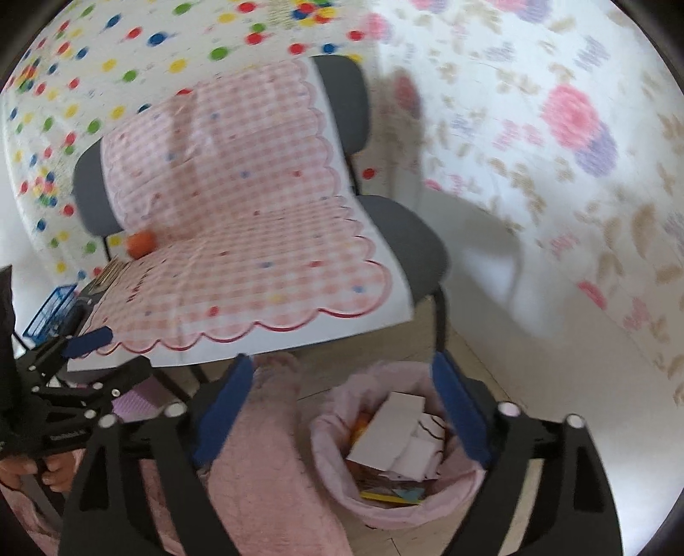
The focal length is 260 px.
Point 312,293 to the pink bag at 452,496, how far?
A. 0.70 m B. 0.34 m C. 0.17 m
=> B.
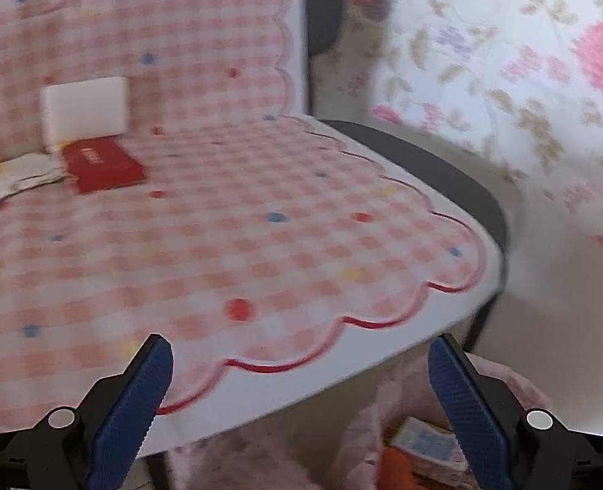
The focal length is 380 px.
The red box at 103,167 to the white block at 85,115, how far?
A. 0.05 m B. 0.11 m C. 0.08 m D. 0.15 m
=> B.
